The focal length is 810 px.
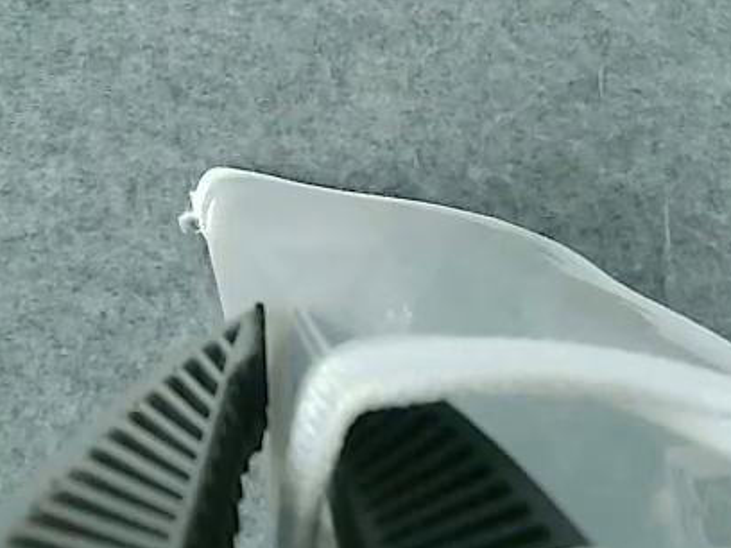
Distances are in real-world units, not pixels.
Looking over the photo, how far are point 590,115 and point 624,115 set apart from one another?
0.01 m

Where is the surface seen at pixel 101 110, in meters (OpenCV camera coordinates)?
(-0.100, -0.062, 0.304)

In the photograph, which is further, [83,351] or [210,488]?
[83,351]

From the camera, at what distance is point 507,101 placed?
1.038 feet

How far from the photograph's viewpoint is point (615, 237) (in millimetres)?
311

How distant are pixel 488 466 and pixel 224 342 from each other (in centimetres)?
4.9

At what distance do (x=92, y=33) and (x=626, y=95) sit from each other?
212mm

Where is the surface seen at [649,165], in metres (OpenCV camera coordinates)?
(0.111, -0.043, 0.318)

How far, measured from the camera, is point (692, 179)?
0.32m

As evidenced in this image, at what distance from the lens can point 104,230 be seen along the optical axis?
291 mm

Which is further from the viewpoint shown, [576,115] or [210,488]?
[576,115]

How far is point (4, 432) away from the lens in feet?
0.89

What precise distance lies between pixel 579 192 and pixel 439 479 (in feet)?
0.77

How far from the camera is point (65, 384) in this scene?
276 mm

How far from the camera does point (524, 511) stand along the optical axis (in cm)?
9.0

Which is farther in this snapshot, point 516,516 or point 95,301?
point 95,301

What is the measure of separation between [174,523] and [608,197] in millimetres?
257

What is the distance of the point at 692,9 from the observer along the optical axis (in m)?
0.33

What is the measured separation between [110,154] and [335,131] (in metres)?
0.09

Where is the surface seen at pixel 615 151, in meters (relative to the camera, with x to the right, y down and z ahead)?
(0.098, -0.048, 0.317)

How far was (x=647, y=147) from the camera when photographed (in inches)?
12.54
